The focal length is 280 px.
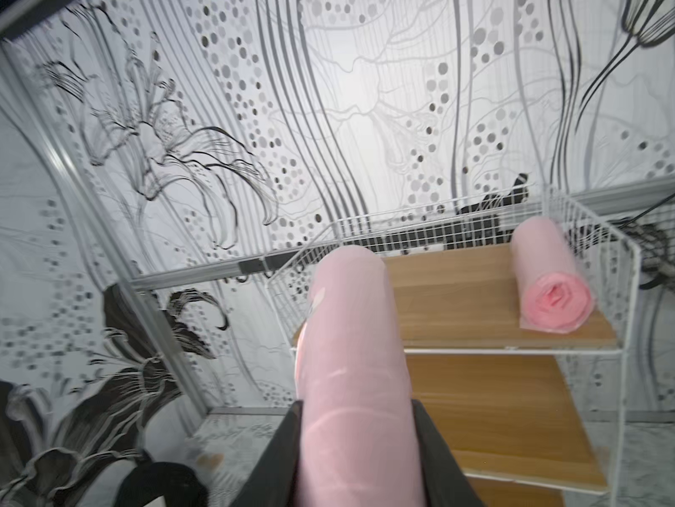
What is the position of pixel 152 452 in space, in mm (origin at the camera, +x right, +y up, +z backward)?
(-489, -493, -790)

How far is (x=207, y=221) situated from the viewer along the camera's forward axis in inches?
25.92

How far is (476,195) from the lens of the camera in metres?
0.471

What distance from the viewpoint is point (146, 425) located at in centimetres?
78.4

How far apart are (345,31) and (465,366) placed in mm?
514

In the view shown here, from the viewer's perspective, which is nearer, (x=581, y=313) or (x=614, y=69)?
(x=581, y=313)

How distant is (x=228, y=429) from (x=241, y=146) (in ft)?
2.294

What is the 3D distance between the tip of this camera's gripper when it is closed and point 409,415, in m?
0.018

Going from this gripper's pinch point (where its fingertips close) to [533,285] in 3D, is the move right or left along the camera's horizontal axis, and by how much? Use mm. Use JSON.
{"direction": "right", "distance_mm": 152}

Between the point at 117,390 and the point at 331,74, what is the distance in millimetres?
835

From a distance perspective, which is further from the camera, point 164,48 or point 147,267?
point 147,267

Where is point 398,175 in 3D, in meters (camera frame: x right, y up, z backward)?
(0.111, 0.129, -0.499)

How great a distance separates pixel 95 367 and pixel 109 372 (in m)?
0.035

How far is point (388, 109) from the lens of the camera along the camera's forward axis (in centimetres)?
46.3

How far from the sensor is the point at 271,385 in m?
0.819

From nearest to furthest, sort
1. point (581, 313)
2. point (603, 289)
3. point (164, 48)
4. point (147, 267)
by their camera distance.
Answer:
point (581, 313) → point (603, 289) → point (164, 48) → point (147, 267)

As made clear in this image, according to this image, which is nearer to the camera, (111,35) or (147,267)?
(111,35)

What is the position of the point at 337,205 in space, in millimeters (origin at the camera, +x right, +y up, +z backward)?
(2, 87, -556)

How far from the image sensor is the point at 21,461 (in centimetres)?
57.9

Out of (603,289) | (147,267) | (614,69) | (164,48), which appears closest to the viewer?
(614,69)

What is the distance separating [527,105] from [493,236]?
0.617ft

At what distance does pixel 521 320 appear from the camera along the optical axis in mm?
229

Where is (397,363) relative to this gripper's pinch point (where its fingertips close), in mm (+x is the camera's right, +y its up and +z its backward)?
(15, 14, -5)

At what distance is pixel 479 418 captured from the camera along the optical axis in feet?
1.125

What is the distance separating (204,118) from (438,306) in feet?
1.778

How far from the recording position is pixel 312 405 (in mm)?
90

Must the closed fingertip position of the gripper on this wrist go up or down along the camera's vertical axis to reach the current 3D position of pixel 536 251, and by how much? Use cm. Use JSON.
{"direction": "up", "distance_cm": 5.2}
